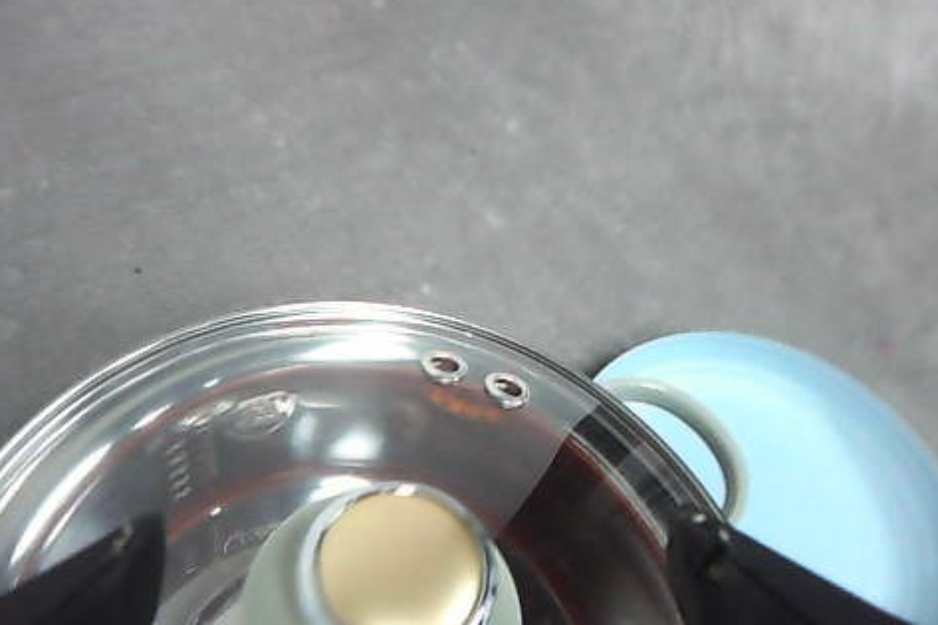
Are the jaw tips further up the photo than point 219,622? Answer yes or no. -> yes
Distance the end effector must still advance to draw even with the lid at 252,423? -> 0.172 m
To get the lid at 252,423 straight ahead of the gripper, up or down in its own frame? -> down
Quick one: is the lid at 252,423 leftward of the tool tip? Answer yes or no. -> yes
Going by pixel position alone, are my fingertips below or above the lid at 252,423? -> below
